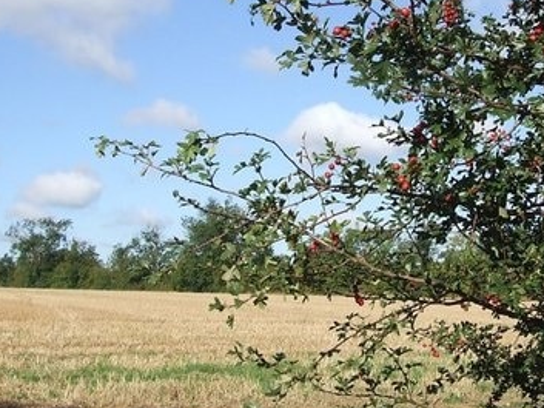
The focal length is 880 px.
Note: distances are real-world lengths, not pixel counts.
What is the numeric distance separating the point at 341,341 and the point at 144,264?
2.55 ft

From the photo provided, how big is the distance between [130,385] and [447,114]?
14468mm

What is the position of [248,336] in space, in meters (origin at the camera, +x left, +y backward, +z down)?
(0.72, -27.63, 4.17)

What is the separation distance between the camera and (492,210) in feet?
10.9

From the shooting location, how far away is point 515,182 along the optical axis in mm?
3352

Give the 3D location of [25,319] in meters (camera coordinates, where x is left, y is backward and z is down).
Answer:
(9.43, -34.42, 4.45)

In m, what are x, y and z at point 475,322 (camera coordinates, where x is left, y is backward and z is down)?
(-1.01, -4.30, 0.59)

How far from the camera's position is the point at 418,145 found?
3.24m

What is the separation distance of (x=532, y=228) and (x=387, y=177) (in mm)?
738

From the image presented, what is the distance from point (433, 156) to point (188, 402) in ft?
44.4

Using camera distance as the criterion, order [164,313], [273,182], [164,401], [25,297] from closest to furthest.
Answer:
[273,182] < [164,401] < [164,313] < [25,297]

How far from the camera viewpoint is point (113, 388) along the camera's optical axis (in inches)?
648

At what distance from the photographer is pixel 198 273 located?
3.30m

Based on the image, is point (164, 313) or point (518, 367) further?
point (164, 313)

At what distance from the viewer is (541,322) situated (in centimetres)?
317

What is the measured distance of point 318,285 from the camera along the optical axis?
3.15 meters

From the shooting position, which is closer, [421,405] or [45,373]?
[421,405]

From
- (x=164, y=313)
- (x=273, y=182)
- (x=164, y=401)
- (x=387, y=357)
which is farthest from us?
(x=164, y=313)

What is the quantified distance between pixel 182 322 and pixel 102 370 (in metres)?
15.5

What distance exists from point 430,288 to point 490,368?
0.99 metres

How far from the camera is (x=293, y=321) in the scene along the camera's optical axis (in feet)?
115

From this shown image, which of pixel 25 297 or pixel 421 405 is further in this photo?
pixel 25 297

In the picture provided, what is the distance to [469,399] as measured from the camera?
50.6ft
